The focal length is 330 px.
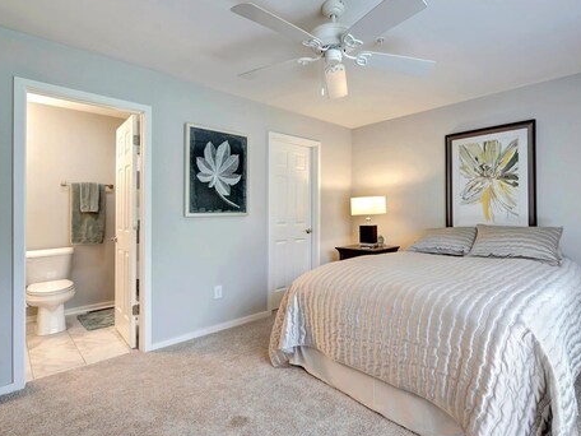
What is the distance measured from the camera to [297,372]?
2367 millimetres

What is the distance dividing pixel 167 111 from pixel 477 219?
3.15 m

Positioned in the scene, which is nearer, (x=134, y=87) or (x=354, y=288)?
(x=354, y=288)

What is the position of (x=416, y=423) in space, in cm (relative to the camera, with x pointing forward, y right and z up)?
(164, 65, -105)

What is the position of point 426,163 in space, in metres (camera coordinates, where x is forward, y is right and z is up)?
(3.72, 1.62, 0.64)

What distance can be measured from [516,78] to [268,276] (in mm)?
3138

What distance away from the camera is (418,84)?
9.59ft

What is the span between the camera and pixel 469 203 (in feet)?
10.8

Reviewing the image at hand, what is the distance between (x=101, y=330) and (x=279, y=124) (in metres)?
2.77

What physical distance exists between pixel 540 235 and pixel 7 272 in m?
3.87

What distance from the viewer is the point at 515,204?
2932 mm

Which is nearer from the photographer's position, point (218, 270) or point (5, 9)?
point (5, 9)

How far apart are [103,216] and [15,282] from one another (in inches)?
78.7

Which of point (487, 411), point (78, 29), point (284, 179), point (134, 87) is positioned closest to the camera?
point (487, 411)

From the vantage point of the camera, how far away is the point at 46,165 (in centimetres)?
406

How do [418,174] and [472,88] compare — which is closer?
[472,88]

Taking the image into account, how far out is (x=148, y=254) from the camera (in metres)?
2.92

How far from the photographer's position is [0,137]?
7.70 ft

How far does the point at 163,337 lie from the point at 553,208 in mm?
3636

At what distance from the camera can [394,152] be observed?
4.06 m

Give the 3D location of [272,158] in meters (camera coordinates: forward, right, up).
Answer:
(3.81, -0.18, 0.68)

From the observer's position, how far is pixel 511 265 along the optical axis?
7.17 ft

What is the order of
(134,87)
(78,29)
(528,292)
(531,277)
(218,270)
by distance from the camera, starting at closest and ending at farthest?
(528,292)
(531,277)
(78,29)
(134,87)
(218,270)
